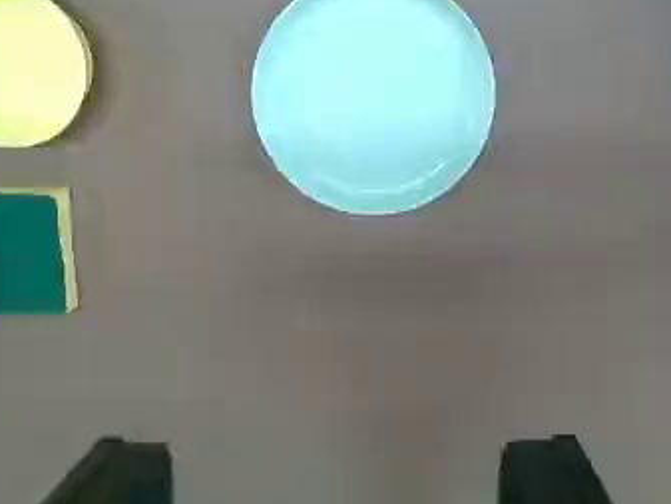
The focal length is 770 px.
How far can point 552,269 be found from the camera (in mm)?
629

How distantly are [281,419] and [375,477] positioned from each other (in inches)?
3.94

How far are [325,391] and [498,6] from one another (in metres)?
0.350

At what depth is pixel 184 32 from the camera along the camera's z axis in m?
0.590

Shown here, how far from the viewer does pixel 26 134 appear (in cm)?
59.2

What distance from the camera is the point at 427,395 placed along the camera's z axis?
671mm

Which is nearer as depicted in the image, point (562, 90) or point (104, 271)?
point (562, 90)

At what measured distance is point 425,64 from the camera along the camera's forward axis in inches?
22.95

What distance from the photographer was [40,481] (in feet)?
2.368

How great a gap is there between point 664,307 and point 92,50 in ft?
1.661

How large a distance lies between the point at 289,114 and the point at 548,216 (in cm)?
22.3

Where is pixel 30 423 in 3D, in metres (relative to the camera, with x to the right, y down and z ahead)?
(-0.266, 0.150, 0.704)

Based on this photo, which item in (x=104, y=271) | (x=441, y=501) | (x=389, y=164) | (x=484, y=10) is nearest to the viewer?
(x=484, y=10)

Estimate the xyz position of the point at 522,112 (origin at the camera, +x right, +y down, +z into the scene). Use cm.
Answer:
(14.7, -10.9, 59.1)

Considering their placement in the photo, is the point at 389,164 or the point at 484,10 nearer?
the point at 484,10

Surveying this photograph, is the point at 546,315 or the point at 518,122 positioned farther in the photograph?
the point at 546,315

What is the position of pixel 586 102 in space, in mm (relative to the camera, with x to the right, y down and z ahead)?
(196, -117, 585)

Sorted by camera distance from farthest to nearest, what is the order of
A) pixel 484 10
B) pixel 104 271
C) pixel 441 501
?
pixel 441 501, pixel 104 271, pixel 484 10

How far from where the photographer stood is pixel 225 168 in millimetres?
621

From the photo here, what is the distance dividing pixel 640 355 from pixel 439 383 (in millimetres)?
174

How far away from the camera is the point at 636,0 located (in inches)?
22.00

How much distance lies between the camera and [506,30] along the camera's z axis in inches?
22.53

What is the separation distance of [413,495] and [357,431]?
81 mm
